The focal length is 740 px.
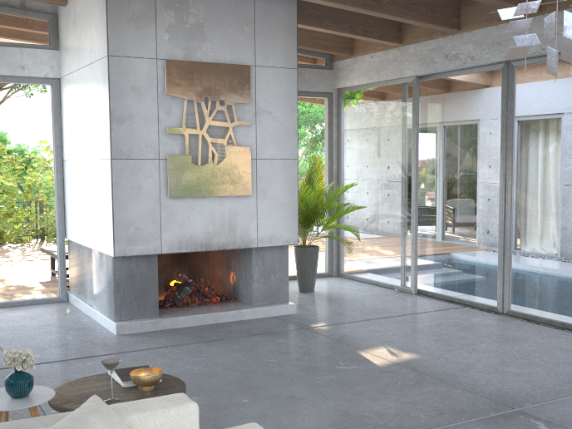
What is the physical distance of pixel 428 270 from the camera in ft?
30.1

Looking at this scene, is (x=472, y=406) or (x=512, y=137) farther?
(x=512, y=137)

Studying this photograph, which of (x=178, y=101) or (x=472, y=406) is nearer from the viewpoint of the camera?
(x=472, y=406)

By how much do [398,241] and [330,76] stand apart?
2.71 meters

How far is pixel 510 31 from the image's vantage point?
279 centimetres

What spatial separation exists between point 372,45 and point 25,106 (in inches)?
174

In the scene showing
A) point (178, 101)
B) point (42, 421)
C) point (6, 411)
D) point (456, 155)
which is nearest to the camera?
point (42, 421)

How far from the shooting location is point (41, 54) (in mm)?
8770

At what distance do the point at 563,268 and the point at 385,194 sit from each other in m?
2.99

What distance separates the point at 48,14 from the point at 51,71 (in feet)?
2.17

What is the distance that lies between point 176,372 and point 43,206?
12.7ft

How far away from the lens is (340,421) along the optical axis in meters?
4.72

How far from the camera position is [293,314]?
26.6 feet

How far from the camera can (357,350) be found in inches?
257

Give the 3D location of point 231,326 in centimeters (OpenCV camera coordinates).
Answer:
(-56, 115, 757)

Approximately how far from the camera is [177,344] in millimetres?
6823

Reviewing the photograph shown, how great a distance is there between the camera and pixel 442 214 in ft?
29.2

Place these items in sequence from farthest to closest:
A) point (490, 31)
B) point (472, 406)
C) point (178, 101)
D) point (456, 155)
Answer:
point (456, 155)
point (490, 31)
point (178, 101)
point (472, 406)

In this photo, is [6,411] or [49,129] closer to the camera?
[6,411]

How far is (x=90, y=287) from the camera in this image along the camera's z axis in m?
8.17

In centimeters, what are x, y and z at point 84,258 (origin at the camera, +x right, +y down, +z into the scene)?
(-226, 49, 834)

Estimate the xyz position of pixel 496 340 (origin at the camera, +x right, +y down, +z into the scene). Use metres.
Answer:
(1.98, 1.18, 6.83)

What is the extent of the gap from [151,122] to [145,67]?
53 centimetres
